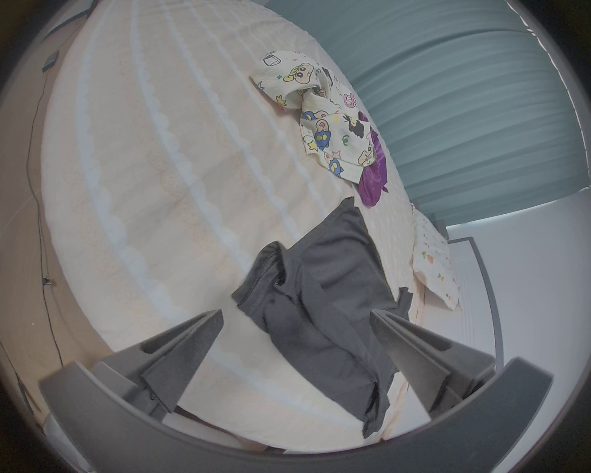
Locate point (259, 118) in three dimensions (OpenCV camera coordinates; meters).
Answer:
(-0.051, -0.172, 0.197)

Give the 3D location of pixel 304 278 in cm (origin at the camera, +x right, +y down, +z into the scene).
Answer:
(1.1, 4.9, 18.6)

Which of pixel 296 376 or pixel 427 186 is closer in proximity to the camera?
pixel 296 376

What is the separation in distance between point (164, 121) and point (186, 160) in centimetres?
5.4

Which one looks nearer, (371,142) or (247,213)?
(247,213)

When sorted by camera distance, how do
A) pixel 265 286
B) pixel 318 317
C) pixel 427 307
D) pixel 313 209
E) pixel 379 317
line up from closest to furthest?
pixel 379 317 → pixel 265 286 → pixel 318 317 → pixel 313 209 → pixel 427 307

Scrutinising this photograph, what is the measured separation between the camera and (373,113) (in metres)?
1.09

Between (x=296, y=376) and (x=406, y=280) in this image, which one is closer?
(x=296, y=376)

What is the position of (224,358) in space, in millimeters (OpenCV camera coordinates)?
(-62, 108, 113)

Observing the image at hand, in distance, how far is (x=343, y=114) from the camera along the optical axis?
0.25 metres

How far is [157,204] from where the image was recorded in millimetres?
104

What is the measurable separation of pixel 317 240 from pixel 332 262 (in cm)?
4.0

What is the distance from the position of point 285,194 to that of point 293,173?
4.1 centimetres

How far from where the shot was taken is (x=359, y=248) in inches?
11.24

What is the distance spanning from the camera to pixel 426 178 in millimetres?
1150

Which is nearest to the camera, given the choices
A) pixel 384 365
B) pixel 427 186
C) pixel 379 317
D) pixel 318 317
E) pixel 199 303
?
pixel 379 317

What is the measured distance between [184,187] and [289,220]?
123 millimetres

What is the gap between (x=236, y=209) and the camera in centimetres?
15.5

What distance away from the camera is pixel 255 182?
0.18 metres

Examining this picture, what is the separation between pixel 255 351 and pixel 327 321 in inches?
3.95

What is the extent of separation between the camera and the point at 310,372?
162mm

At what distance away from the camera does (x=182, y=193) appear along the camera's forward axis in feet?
0.40

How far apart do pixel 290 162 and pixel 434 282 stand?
865 millimetres
